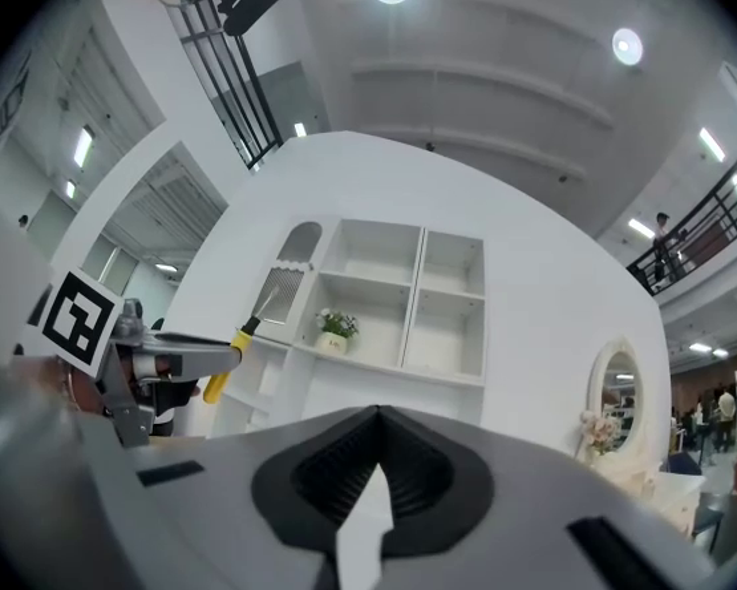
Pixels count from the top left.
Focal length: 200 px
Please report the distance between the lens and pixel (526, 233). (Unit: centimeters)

Its depth is about 108.4 cm.

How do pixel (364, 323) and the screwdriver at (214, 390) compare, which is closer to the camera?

It's the screwdriver at (214, 390).

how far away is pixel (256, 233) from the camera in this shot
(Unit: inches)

Looks like 52.4 in.

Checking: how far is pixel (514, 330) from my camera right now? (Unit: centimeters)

The depth is 83.2 cm.

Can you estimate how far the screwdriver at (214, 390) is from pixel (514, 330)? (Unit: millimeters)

About 1106 mm, straight-line.

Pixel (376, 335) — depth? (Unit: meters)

Close to 0.920 m.

